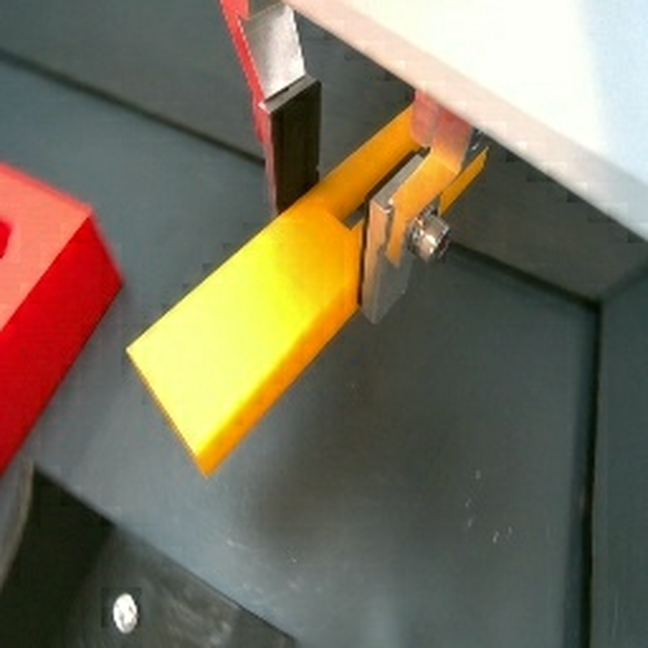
Prompt: Which of pixel (320,330) or pixel (517,358) is the shorter distance from the camera?
Response: pixel (320,330)

Prompt: Give the depth of pixel (89,522) relative to the camera. Answer in millimetres. A rough figure will do. Number only.
Response: 174

Prompt: Distance of pixel (274,449) from the lens? Answer in millimetres. A rough figure will do. Number only.
Response: 218

Prompt: Work out how far pixel (158,482) is from the camera's viewpoint. Answer in millimetres. A rough figure will do. Number only.
Response: 210

Prompt: What distance is pixel (94,251) from the camera at? Answer in millimetres. A rough figure will do. Number only.
Response: 232

Prompt: how far between pixel (274,449) and pixel (89,522)
Answer in millimetres. A rough figure will do. Number only.
Response: 90

Prompt: Depth of pixel (135,325) from the viewer? Answer in millimetres. A rough figure will do. Number only.
Response: 249

